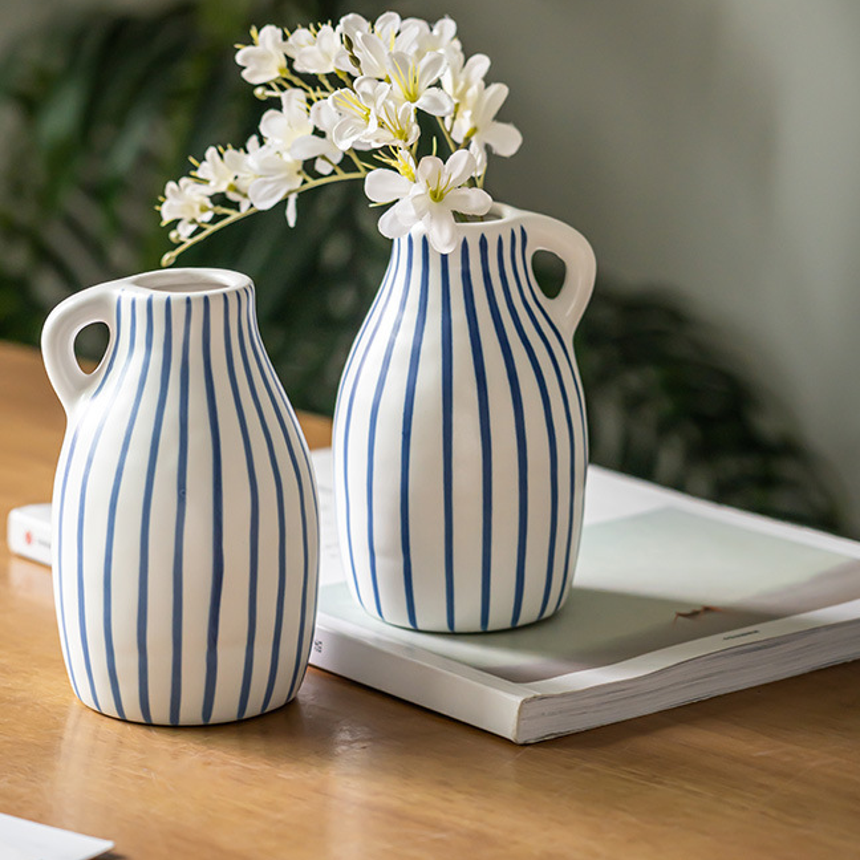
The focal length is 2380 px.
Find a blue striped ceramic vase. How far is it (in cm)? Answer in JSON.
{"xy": [181, 504], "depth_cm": 93.1}
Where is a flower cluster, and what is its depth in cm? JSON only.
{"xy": [356, 129], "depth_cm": 96.1}
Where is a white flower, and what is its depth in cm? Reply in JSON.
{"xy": [428, 197], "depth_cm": 97.2}
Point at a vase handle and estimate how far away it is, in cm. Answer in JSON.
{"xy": [67, 337], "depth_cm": 96.9}
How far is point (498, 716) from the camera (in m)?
0.966
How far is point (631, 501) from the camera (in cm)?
122.3
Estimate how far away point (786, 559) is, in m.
1.126
